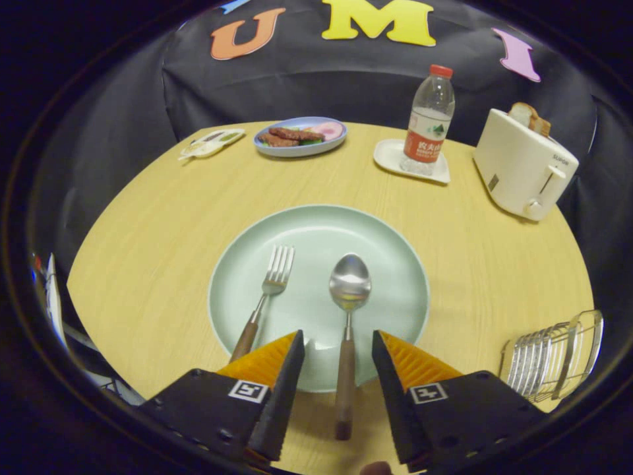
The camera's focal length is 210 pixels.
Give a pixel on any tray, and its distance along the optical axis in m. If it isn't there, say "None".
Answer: [395, 161], 0.355 metres
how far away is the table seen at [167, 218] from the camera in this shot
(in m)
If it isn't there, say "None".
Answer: About 0.302 metres
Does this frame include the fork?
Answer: Yes
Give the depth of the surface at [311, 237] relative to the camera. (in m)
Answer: About 0.237 metres
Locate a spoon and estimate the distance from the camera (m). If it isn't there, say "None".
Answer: [347, 310], 0.176 metres
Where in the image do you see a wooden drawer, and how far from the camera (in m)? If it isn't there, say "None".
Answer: None
